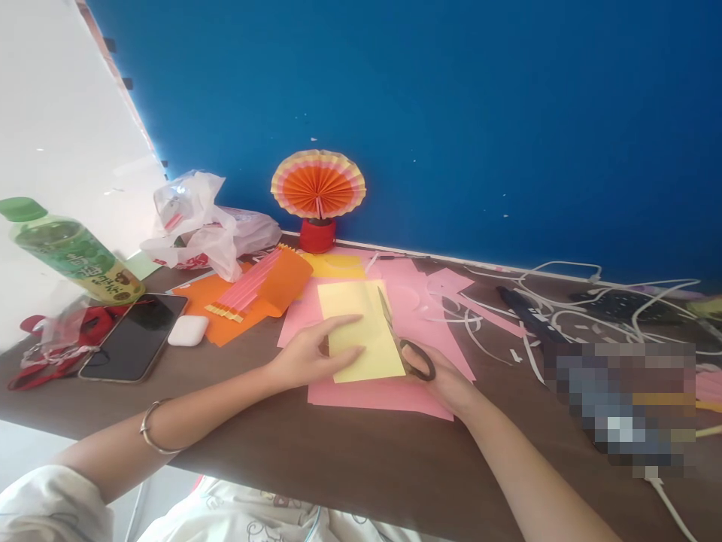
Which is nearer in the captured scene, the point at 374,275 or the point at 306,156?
the point at 306,156

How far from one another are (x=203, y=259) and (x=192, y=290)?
0.08 metres

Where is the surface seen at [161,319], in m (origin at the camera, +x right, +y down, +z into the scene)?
(-0.374, 0.123, 0.382)

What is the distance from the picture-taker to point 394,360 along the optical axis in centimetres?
28.1

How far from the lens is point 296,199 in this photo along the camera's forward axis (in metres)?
0.38

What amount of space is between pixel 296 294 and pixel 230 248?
0.14 m

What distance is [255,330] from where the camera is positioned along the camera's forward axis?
0.33 metres

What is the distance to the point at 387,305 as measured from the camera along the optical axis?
0.32 metres

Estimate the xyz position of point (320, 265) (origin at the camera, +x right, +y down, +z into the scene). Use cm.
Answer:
(-7.9, -1.4, 46.1)

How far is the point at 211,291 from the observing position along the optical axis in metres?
0.36

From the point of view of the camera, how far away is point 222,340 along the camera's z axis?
30.5 centimetres

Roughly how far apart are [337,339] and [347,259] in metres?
0.26

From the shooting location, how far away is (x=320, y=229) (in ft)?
1.47

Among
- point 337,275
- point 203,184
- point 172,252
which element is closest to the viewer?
point 203,184

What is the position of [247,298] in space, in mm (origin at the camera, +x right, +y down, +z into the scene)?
(-179, 59, 351)

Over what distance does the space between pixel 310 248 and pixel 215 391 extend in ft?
1.12

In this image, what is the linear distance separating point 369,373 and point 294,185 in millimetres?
346

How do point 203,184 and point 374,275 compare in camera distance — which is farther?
point 374,275

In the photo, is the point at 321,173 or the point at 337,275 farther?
the point at 337,275

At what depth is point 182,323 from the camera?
28.9 centimetres

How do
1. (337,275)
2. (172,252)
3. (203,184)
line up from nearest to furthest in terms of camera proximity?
(203,184)
(172,252)
(337,275)

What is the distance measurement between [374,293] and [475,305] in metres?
0.25

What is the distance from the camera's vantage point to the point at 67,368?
22.2 cm
